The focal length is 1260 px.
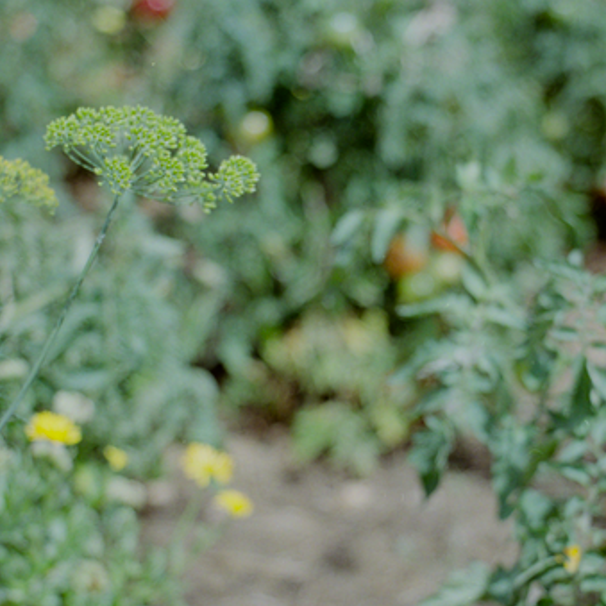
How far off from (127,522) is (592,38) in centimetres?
207

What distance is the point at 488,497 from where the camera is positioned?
262 centimetres

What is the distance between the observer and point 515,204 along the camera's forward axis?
1.75 m

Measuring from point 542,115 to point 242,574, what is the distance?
5.20 feet

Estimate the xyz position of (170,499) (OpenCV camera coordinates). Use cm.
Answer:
(-27, 40, 257)

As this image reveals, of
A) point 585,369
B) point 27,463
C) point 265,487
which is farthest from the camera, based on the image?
point 265,487

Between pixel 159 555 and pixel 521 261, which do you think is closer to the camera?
pixel 159 555

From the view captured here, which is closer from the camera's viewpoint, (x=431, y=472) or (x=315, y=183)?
(x=431, y=472)

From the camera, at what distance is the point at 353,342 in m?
2.92

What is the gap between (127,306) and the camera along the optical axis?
2.21 metres

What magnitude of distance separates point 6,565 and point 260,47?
1.54 m

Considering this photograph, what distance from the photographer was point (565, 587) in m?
1.51

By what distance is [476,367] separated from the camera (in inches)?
62.2

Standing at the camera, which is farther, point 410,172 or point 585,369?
point 410,172

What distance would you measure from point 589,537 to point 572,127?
2.13 m

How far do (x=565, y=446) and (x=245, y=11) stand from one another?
157cm

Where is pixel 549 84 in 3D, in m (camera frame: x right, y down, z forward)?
(0.68, -0.60, 3.50)

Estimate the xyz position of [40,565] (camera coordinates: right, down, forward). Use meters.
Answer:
(-0.35, 0.36, 1.71)

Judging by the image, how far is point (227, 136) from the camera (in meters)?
3.02

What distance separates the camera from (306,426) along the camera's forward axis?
9.28ft

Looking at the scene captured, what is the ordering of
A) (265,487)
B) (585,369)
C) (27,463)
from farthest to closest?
(265,487), (27,463), (585,369)

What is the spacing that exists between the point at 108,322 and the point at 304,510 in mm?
779

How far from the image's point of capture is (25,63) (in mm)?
3485
